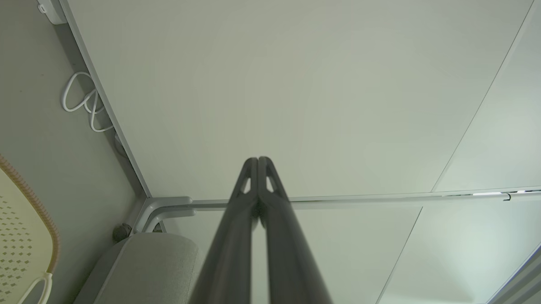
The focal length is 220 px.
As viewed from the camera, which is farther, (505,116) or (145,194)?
(145,194)

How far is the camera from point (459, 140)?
79.5 cm

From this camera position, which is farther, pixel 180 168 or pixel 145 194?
pixel 145 194

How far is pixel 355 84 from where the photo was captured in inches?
26.11

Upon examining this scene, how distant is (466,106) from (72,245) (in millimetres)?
1274

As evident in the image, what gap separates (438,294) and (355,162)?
1364mm

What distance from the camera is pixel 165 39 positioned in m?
0.565

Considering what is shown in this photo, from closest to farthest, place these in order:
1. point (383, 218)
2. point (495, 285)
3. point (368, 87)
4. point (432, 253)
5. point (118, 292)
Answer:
1. point (118, 292)
2. point (368, 87)
3. point (383, 218)
4. point (432, 253)
5. point (495, 285)

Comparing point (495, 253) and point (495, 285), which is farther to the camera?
point (495, 285)

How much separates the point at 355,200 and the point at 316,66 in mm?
584

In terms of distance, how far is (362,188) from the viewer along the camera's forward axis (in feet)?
3.010

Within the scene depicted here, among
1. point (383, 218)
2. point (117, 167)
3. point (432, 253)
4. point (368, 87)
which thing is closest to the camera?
point (368, 87)

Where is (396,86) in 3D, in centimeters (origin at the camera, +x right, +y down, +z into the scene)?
(38.3, -19.8, 66.9)

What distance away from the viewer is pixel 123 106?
26.13 inches

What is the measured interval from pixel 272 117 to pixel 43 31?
2.161 feet

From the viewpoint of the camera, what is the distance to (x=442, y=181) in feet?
2.970

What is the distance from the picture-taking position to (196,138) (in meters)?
0.747

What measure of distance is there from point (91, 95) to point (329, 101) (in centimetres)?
75.9

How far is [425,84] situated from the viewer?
26.24 inches

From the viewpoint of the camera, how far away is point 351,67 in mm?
634

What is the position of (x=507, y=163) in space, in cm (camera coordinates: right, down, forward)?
(95.1, 4.9, 86.5)

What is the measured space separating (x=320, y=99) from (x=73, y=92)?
29.20 inches

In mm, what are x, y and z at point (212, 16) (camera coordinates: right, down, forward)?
(-147, -344, 540)
